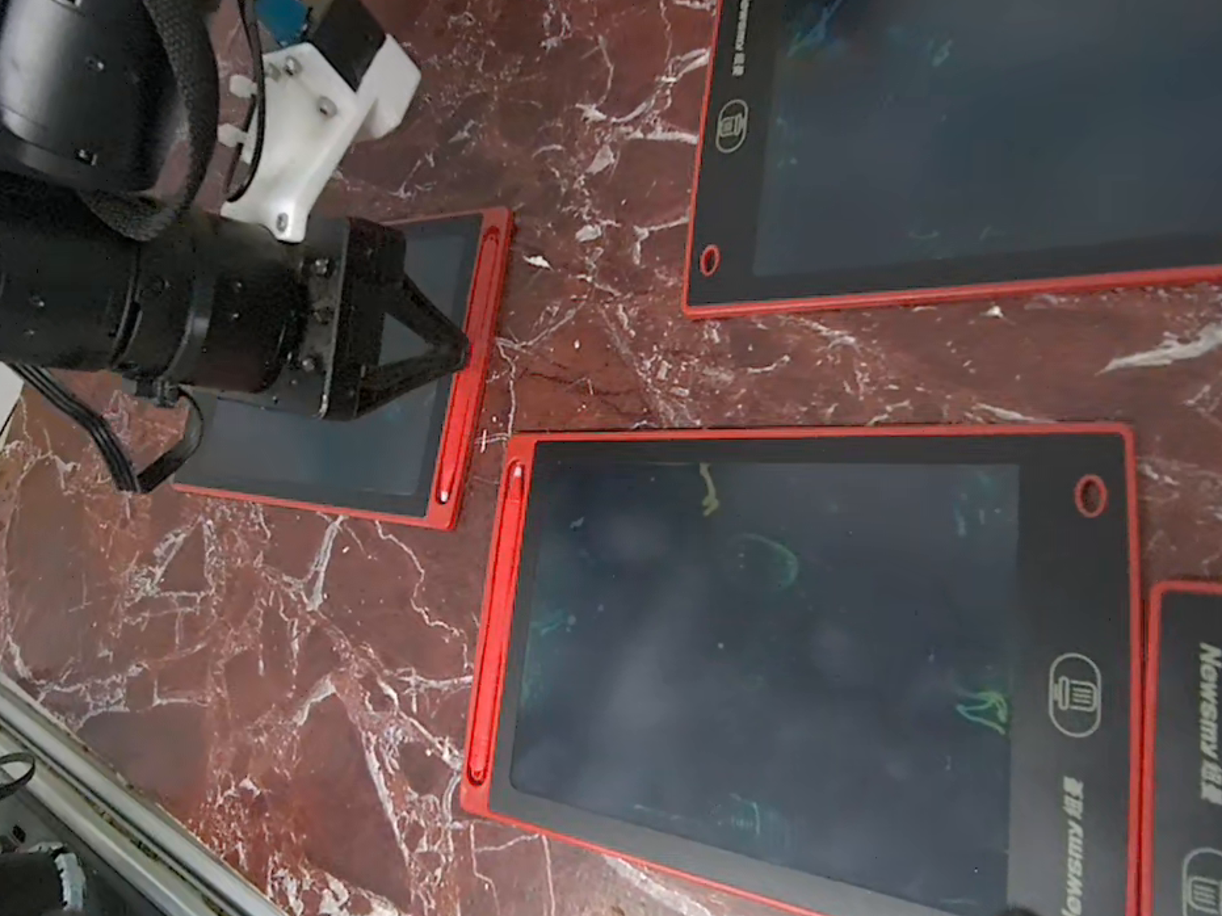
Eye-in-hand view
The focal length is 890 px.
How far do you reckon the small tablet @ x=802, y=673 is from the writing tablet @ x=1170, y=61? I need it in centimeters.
20.5 cm.
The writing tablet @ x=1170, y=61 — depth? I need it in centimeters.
26.4 cm.
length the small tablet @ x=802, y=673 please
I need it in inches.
8.7 in.
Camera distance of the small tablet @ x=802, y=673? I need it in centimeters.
28.7 cm.
